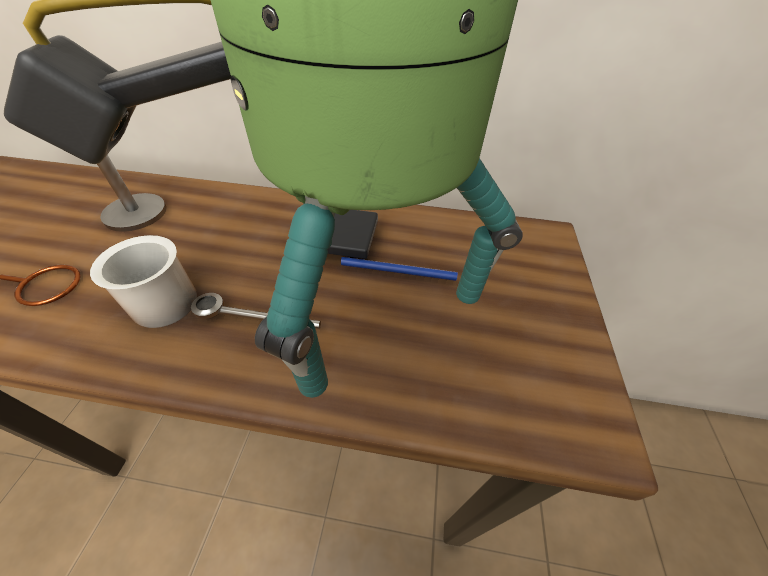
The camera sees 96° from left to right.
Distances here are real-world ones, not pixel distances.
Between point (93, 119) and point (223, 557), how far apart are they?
1139mm

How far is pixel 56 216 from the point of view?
1.775ft

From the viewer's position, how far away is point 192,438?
1088 millimetres

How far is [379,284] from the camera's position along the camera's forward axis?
0.46m

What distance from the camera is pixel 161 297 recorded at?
382 millimetres

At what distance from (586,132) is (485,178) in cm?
60.7

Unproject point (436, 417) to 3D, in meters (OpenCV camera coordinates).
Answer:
(0.053, 0.130, 0.346)

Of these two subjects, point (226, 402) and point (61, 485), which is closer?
point (226, 402)

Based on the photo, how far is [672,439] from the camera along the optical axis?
1.13m

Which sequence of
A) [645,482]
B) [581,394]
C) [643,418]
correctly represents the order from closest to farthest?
[645,482] → [581,394] → [643,418]

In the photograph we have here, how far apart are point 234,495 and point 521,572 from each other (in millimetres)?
801

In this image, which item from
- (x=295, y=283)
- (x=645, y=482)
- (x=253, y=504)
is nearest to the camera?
(x=295, y=283)

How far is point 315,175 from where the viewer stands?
96 millimetres

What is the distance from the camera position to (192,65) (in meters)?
0.10

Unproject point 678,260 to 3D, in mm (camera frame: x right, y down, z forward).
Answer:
(656, -61, 769)

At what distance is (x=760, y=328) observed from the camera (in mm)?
878

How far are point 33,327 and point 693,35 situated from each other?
94.5cm

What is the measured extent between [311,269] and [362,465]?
1086 mm

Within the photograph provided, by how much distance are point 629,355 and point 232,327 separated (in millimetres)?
1129

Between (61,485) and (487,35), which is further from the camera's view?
(61,485)

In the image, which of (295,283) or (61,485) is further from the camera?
(61,485)

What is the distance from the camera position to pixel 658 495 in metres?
1.02

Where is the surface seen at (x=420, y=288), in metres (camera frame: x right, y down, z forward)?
(0.049, 0.001, 0.461)
